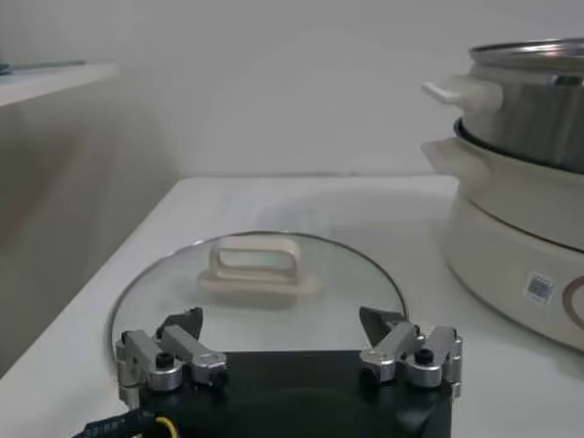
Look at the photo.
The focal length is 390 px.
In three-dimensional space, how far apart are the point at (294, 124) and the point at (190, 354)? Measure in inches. 22.4 in
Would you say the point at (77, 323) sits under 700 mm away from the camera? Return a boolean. true
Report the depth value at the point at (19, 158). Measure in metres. 0.723 m
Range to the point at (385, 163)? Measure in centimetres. 70.0 cm
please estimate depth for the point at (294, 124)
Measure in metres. 0.679 m
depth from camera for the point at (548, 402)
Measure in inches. 11.3 in
